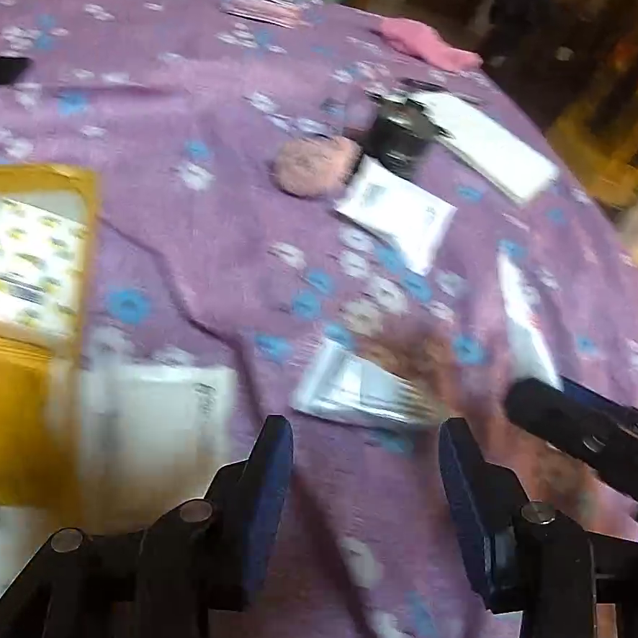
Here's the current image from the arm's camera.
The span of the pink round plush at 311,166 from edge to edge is 2.2 inches.
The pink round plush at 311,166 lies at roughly 11.2 inches from the camera.
